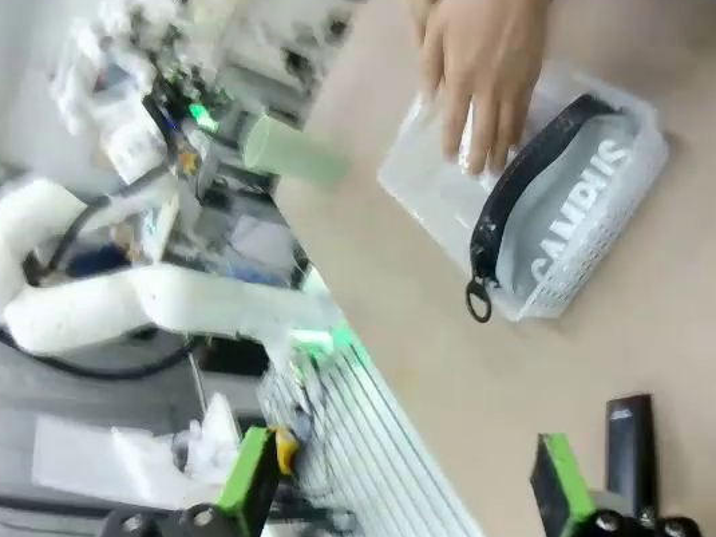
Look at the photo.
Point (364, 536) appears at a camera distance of 888 millimeters.
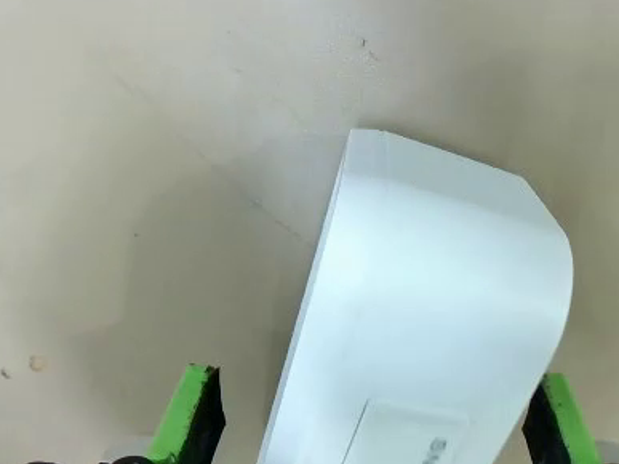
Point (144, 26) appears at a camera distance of 158 millimeters.
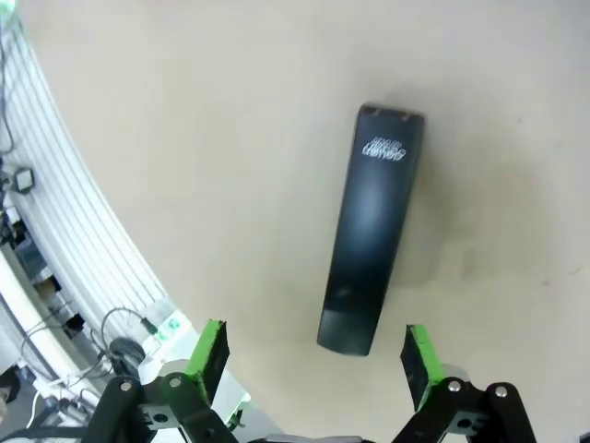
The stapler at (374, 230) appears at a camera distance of 136 millimeters.
